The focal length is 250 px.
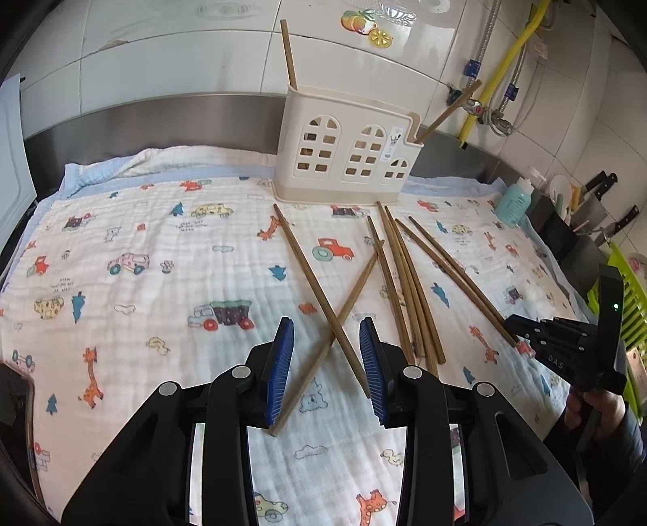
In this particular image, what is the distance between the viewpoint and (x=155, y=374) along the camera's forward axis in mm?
134

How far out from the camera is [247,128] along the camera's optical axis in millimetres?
335

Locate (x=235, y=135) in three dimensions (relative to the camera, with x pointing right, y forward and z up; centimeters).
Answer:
(-14.3, 33.6, 19.7)

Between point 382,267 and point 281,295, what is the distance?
112mm

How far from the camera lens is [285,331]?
107 mm

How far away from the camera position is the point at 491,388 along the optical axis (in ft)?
0.203

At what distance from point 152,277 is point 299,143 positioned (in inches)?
8.16

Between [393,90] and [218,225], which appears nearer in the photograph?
[218,225]

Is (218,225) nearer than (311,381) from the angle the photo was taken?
No

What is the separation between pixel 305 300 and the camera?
21.5cm

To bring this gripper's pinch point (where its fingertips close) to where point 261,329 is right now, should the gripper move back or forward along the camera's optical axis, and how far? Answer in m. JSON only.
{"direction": "forward", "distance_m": 0.055}

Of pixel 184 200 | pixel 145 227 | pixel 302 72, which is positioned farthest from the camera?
pixel 302 72

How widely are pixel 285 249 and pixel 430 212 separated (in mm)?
270

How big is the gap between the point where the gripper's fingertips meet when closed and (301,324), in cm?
7.2

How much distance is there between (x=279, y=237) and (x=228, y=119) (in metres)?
0.220

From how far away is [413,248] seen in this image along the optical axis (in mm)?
308

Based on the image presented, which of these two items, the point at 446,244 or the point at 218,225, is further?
the point at 446,244

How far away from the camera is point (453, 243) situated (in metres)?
0.343

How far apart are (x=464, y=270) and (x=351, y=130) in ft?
0.763

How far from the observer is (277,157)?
0.301m

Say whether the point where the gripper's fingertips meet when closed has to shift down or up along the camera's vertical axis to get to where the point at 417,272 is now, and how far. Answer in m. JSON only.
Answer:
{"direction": "up", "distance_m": 0.023}

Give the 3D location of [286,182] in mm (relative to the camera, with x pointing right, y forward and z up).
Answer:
(-49, 295, 97)

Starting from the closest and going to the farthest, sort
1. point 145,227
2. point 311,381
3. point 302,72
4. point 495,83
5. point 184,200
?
point 311,381 < point 145,227 < point 184,200 < point 302,72 < point 495,83

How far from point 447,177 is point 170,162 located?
58.1 cm

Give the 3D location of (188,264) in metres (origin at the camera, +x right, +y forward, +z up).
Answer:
(-0.129, 0.207, -0.003)

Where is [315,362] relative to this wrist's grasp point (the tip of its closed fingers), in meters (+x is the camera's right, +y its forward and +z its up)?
(-0.008, 0.046, -0.041)

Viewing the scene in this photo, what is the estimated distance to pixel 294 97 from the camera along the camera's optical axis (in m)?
0.219
